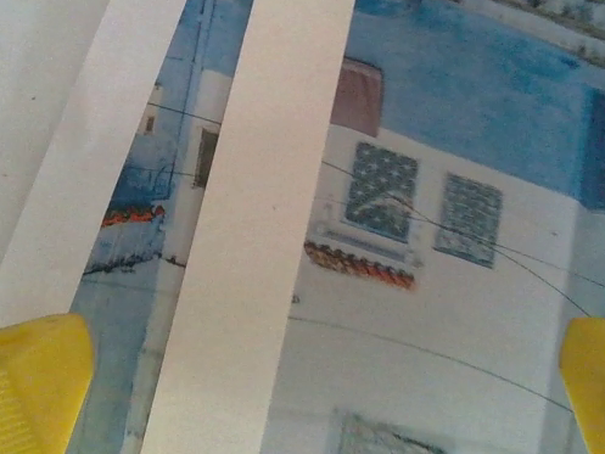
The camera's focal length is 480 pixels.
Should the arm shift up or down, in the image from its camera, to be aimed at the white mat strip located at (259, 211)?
up
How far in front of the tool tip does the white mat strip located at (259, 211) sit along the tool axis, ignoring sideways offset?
roughly 2.9 cm
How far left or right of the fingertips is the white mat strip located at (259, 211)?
1.6 cm to the left
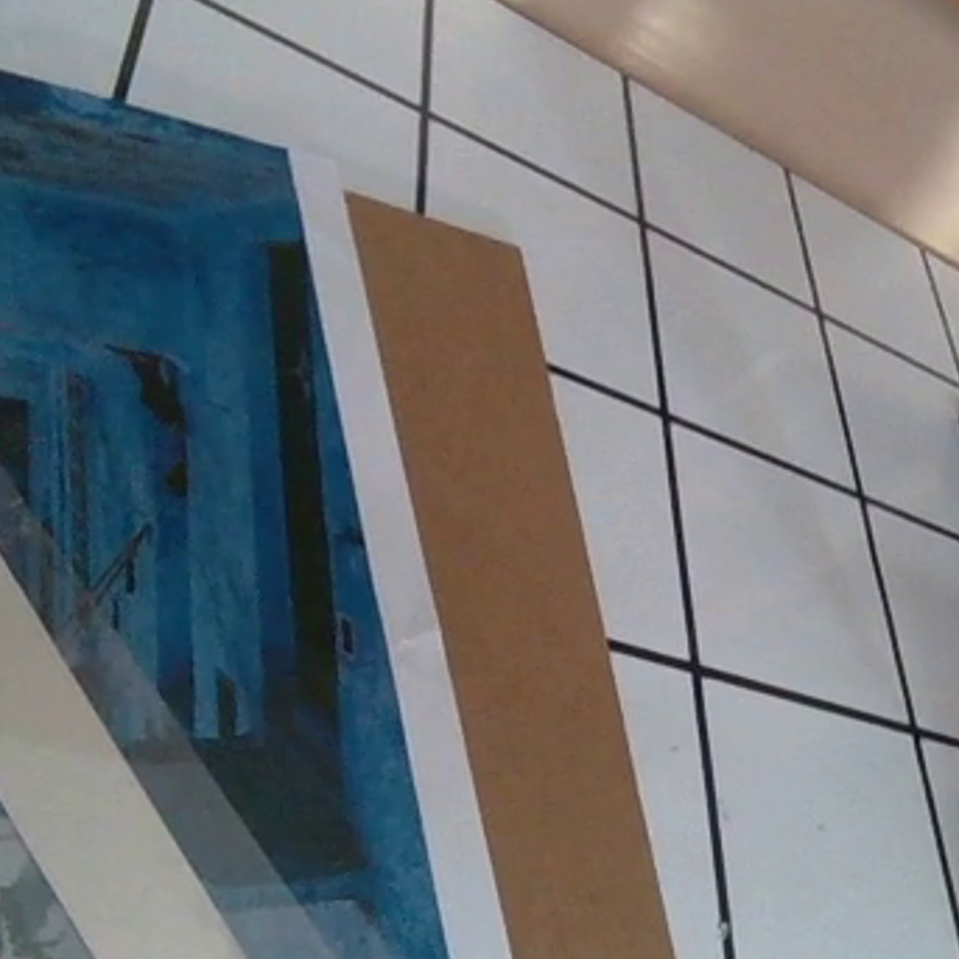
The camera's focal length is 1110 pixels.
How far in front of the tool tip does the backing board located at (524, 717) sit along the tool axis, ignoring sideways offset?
roughly 17.4 cm
